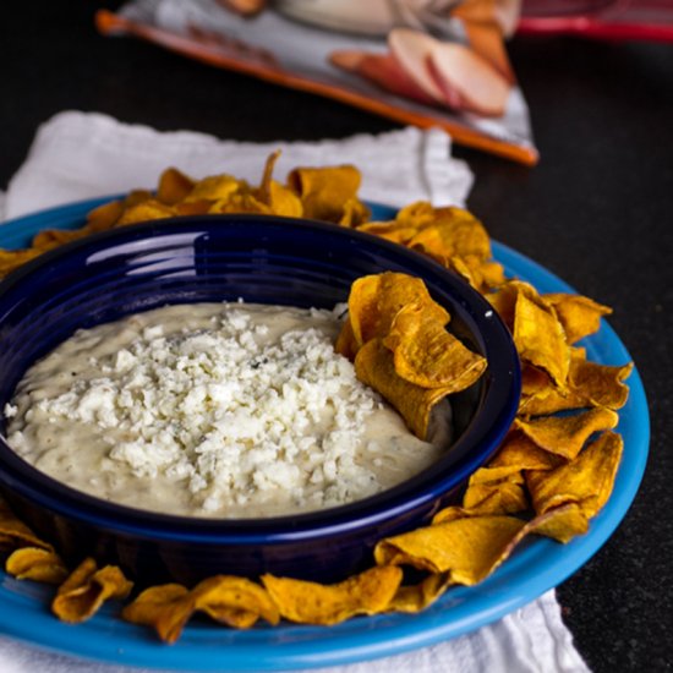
- Work out how far the sweet potato chip at 202,598 is from the camera's viewpoint. Reply in plain English.
- 0.536 m or so.
